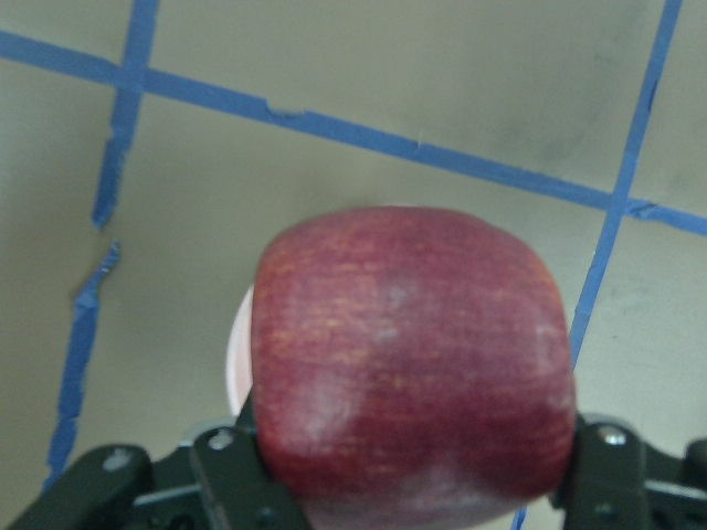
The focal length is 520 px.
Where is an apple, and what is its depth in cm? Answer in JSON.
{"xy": [413, 383], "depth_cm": 9.4}
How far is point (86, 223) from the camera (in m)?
0.21
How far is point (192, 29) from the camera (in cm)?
21.2
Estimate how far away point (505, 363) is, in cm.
9.8
